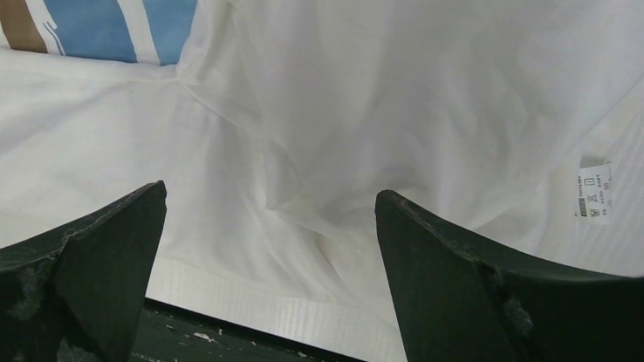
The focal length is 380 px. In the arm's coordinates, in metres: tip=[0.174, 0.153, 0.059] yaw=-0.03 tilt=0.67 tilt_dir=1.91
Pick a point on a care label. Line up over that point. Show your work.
Care label: pixel (593, 190)
Going straight down, the gripper lands at: (294, 165)
Gap right in the image ≈ 0.131 m
Gap up in the image ≈ -0.001 m
Image right, in the arm's axes = (cos(yaw), sin(yaw)) = (cos(-0.03), sin(-0.03)) = (1.000, -0.030)
Image up, in the arm's axes = (-sin(yaw), cos(yaw)) = (0.030, 1.000)
Move = gap right · image right + gap up · image up = 0.131 · (1.000, -0.030) + (-0.001) · (0.030, 1.000) = (0.131, -0.005) m
Goal = tip + move = (0.174, 0.153) + (0.131, -0.005) = (0.305, 0.148) m
Length of the move = √(0.131² + (-0.005)²) = 0.131 m
Lined up already (within 0.02 m)? 0.131 ≥ 0.02, so no
